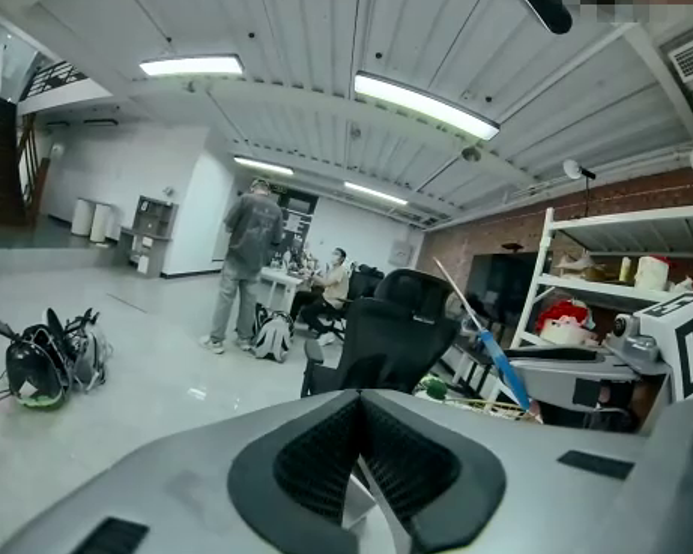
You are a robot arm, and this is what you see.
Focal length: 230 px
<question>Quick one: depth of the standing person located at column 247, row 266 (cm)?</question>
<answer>190 centimeters</answer>
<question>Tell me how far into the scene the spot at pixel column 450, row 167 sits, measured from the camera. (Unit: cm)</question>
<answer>295 centimeters</answer>
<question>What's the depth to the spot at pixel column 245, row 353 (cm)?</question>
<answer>200 centimeters</answer>
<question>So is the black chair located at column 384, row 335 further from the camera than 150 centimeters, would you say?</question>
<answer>nope</answer>
